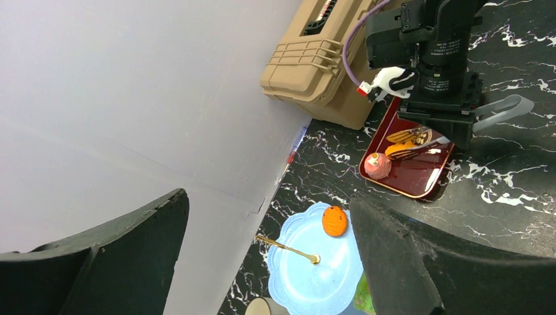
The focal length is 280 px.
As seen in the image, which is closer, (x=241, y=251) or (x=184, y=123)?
(x=184, y=123)

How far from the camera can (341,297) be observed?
1.086 ft

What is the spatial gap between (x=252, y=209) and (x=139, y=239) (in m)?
0.766

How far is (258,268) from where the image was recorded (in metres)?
0.774

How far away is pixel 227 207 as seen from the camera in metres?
0.809

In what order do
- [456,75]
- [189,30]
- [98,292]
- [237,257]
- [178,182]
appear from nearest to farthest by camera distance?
[98,292], [456,75], [189,30], [178,182], [237,257]

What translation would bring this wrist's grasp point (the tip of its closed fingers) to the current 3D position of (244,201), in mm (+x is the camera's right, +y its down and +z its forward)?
(-79, 104, 683)

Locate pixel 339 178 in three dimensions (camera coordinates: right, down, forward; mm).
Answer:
(160, 43, 686)

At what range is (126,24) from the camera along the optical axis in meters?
0.605

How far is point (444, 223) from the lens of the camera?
47.5cm

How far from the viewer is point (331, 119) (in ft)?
2.331

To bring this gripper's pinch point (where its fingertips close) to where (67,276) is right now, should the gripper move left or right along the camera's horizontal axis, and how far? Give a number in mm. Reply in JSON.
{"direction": "left", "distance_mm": 43}

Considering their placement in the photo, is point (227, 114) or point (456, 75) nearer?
point (456, 75)

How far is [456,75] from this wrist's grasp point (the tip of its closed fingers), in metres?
0.345

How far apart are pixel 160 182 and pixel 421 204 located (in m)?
0.583

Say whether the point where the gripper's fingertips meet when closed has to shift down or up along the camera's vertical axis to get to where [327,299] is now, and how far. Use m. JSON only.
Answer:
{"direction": "down", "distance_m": 0.152}

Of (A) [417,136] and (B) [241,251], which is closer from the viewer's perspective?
(A) [417,136]

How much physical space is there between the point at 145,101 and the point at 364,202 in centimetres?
64.5

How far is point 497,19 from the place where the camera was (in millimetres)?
542

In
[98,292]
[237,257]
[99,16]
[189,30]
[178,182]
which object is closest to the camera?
[98,292]

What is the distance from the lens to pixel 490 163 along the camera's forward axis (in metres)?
0.459

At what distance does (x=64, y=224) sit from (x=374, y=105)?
0.764m

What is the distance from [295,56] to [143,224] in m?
0.590

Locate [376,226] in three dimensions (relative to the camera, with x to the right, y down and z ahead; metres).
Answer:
(0.040, 0.026, 0.111)

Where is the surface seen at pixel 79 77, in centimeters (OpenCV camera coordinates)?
(-40.5, -17.2, 58.6)

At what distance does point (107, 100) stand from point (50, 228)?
1.005ft

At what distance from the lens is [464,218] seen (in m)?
0.455
